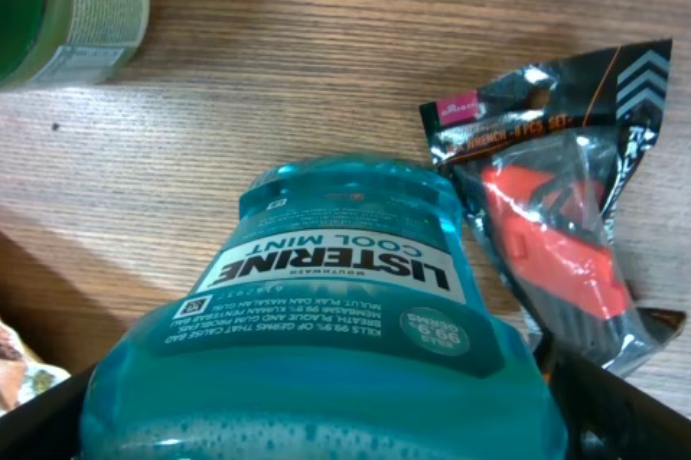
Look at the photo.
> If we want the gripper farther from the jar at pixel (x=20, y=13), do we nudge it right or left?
right
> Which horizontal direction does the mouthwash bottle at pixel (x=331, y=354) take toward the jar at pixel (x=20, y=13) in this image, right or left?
left
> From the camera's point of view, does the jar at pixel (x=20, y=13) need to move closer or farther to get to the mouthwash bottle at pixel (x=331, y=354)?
closer
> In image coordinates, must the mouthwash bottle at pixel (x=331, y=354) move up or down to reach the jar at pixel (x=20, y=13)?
up
